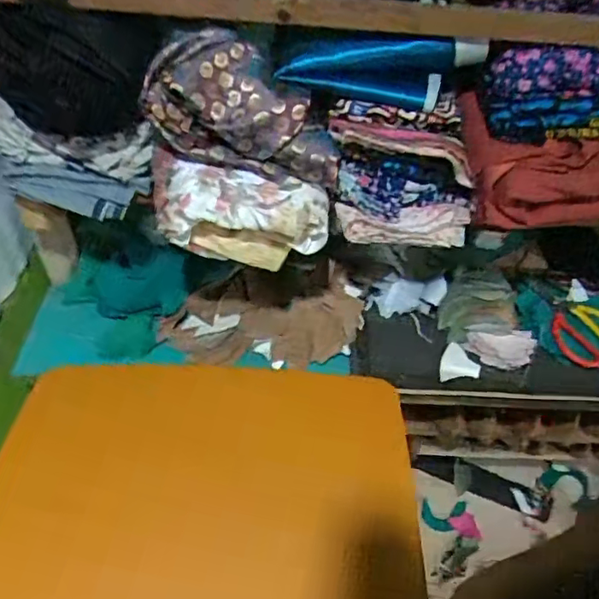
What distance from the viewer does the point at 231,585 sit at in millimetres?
743

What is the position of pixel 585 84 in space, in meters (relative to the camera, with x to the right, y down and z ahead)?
(0.327, -0.245, 0.660)

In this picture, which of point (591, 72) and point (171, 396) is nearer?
point (591, 72)

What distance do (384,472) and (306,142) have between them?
0.429 m

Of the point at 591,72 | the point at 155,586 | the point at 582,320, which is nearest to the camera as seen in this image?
the point at 591,72

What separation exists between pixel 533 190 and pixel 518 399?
0.375 m

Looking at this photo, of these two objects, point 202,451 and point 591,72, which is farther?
point 202,451

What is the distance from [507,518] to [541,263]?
64.7cm

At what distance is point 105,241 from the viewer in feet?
3.331

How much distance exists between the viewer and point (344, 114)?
27.54 inches

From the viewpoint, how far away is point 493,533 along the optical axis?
1.324 meters

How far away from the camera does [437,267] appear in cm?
111.7

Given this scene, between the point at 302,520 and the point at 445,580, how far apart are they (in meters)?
0.688

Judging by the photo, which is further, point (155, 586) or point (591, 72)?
point (155, 586)

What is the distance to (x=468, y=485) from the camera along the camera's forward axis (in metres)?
1.407

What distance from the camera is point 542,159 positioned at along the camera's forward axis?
68.3 cm

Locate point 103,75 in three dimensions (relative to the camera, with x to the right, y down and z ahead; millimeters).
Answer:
(-221, -253, 675)

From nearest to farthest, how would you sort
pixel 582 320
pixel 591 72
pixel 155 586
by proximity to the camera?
pixel 591 72 < pixel 155 586 < pixel 582 320

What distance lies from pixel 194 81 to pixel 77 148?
20.3 cm

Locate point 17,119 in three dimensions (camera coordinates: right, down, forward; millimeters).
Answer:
(-344, -220, 731)

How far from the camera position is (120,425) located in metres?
0.748

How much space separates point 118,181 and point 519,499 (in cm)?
117.9

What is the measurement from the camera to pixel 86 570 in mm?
719
